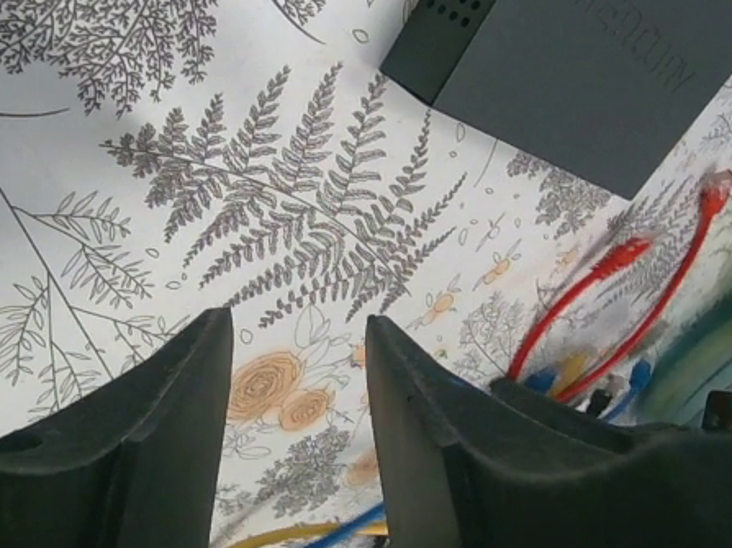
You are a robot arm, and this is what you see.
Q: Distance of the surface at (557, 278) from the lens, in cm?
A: 37.4 centimetres.
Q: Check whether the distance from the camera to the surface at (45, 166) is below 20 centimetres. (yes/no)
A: Yes.
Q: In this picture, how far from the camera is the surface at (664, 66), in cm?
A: 24.2 centimetres.
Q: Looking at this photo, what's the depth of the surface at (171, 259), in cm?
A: 19.3 centimetres.
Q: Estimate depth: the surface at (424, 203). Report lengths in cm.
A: 25.3 centimetres.
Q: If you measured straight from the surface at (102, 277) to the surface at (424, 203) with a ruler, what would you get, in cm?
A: 12.6 centimetres.
